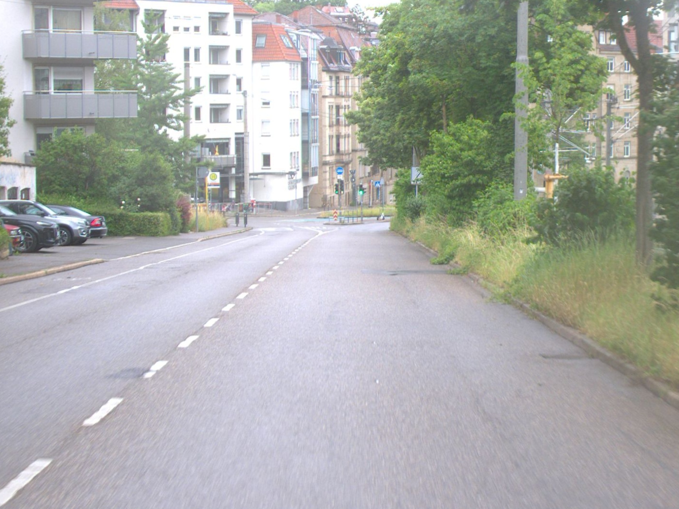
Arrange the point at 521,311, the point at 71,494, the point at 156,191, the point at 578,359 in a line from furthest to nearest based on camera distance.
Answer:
the point at 156,191
the point at 521,311
the point at 578,359
the point at 71,494

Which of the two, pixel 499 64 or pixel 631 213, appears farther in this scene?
pixel 499 64

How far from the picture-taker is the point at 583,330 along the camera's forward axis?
62.0 feet

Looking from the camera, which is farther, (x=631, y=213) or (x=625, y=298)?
(x=631, y=213)

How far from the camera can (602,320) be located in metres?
18.4

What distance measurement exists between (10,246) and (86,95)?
38309mm

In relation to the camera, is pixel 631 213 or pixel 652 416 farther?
pixel 631 213

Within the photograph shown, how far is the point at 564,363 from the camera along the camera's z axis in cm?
1581

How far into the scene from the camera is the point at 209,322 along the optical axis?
20.2 m

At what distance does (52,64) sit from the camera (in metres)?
77.8

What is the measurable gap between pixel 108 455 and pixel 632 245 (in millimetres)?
14107

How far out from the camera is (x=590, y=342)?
18.0 metres

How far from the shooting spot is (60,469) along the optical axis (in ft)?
30.4

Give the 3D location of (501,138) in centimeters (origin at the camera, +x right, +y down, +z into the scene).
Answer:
(392, -279, 3988)

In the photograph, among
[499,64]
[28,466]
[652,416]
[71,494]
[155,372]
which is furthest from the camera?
[499,64]

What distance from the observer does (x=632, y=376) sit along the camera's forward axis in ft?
48.6

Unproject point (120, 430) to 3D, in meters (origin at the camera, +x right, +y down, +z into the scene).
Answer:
(-1.42, 1.13, 10.72)

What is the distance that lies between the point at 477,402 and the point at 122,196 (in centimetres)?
6274

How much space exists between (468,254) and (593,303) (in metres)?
22.5

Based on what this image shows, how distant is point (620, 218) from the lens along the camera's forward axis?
78.4 ft

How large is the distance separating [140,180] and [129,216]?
7.22 ft

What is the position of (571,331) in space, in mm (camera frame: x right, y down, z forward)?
(2777, 917, 19666)

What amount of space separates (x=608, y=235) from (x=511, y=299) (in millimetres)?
2372
